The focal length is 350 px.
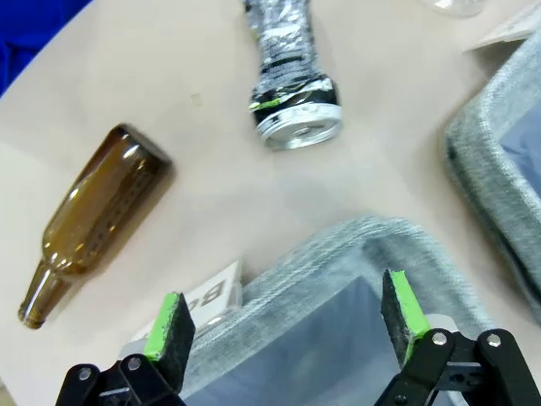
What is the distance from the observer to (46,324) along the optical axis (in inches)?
10.69

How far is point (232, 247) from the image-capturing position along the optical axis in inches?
10.04

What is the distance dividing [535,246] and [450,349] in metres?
0.13

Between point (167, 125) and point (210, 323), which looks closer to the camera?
point (210, 323)

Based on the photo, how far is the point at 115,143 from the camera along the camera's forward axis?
0.22 m

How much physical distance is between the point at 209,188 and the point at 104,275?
117 millimetres

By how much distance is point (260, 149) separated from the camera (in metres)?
0.26

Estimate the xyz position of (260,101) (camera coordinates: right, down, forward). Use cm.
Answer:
(-0.6, -6.4, 21.6)

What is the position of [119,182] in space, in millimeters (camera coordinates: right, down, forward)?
(-101, -14, 223)

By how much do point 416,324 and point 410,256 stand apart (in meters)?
0.09

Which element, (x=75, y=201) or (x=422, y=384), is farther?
(x=75, y=201)

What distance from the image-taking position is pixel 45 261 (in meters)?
0.22

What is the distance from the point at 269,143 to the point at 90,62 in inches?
8.05

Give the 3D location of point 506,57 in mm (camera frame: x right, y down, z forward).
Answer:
(203, -123, 236)

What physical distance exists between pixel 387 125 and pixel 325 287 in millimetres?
125

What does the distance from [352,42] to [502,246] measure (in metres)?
0.19

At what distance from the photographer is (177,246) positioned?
0.855 feet

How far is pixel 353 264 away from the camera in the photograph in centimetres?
23.6

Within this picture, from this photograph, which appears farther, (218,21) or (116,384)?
(218,21)

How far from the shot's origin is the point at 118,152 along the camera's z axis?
0.725 ft

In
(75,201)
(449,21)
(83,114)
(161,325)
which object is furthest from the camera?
(83,114)

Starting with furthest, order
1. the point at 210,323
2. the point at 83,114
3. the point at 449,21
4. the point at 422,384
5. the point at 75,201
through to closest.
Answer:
1. the point at 83,114
2. the point at 449,21
3. the point at 75,201
4. the point at 210,323
5. the point at 422,384

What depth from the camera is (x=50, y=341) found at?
0.885 ft
